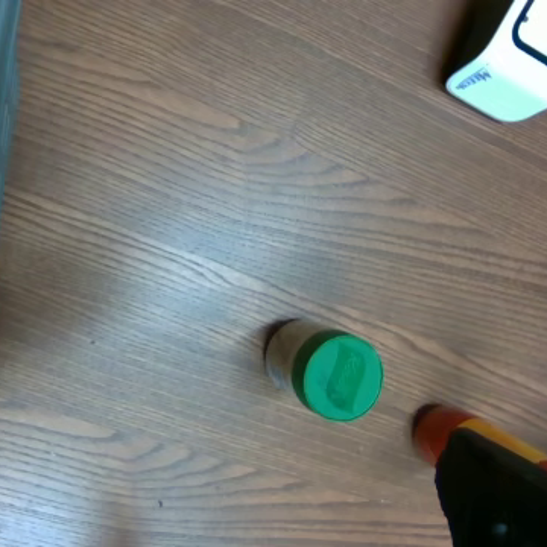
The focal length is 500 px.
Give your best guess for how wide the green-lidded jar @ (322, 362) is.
I'd say 5.9 cm.

